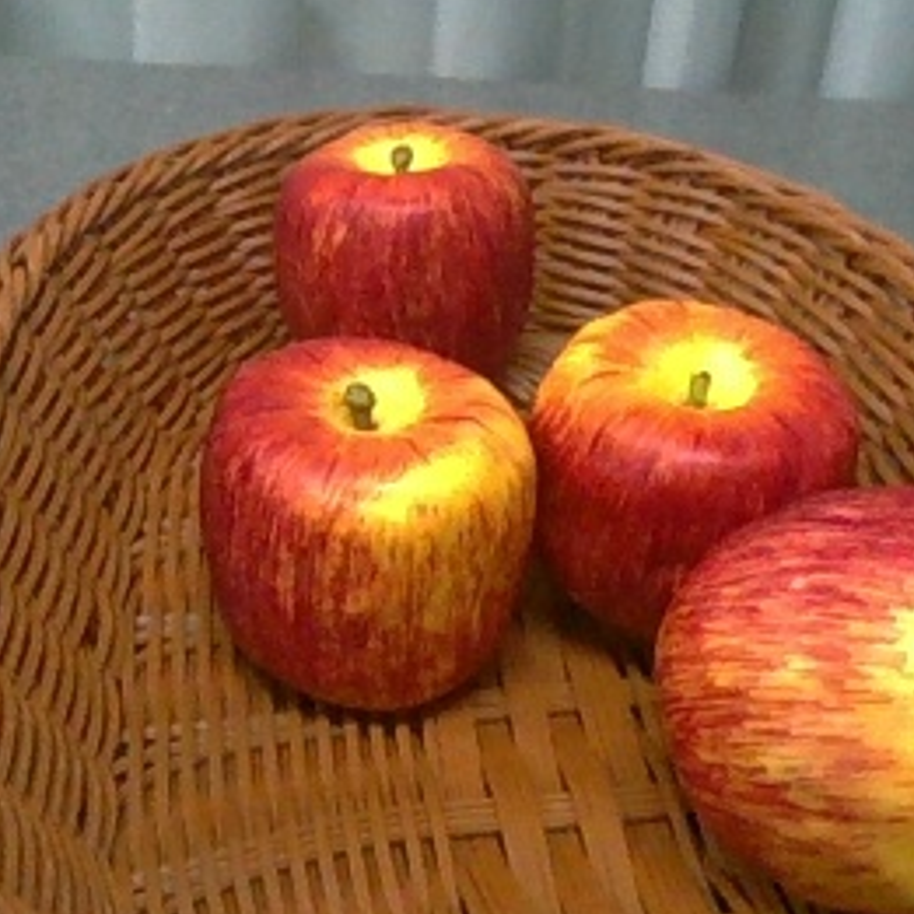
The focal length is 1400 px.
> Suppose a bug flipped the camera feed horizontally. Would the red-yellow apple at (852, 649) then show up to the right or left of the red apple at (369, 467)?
left
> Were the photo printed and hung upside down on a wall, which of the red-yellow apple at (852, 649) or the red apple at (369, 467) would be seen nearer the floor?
the red apple
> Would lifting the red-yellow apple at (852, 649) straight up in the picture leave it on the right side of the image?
yes
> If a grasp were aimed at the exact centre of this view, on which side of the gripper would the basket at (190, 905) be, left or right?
left
